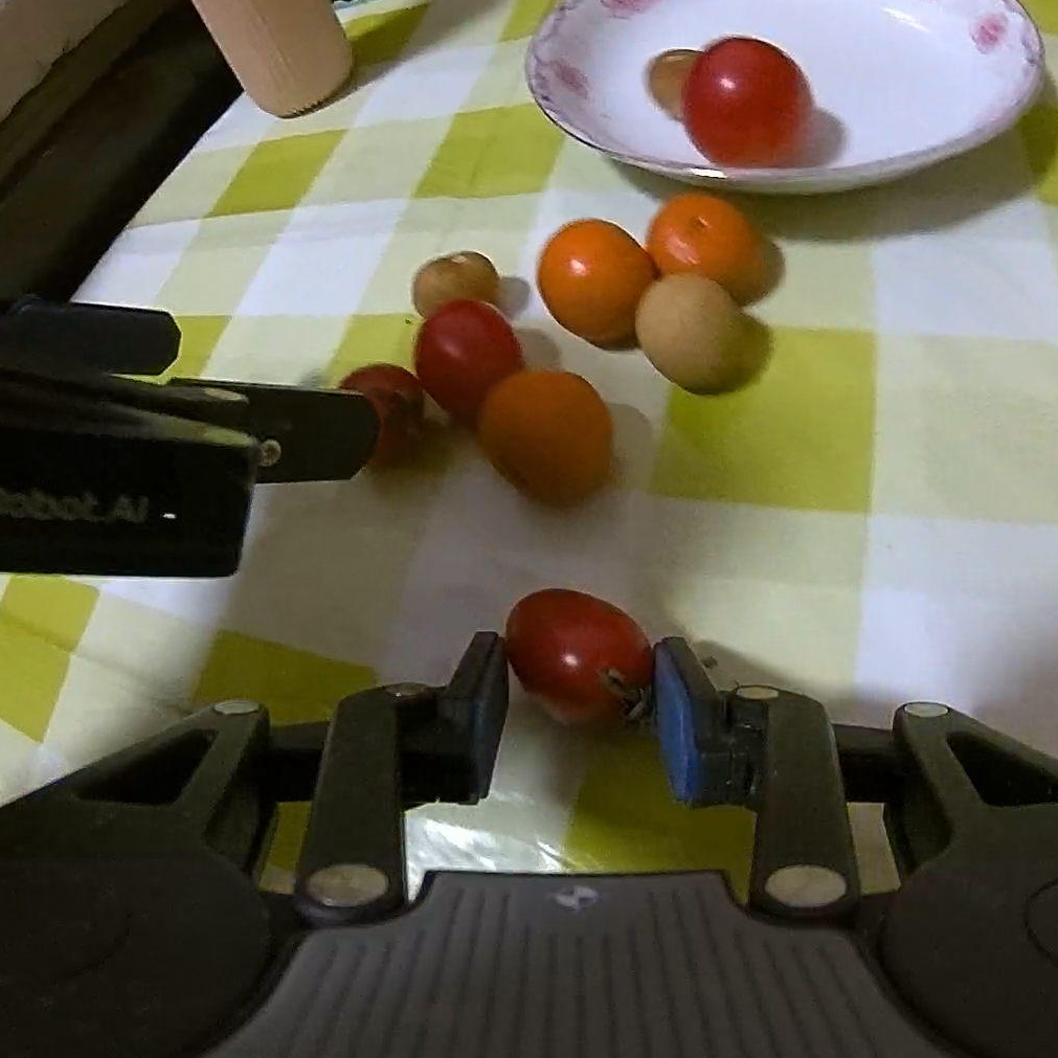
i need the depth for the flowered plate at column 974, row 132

7.1 inches

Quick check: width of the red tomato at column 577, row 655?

1.1 inches

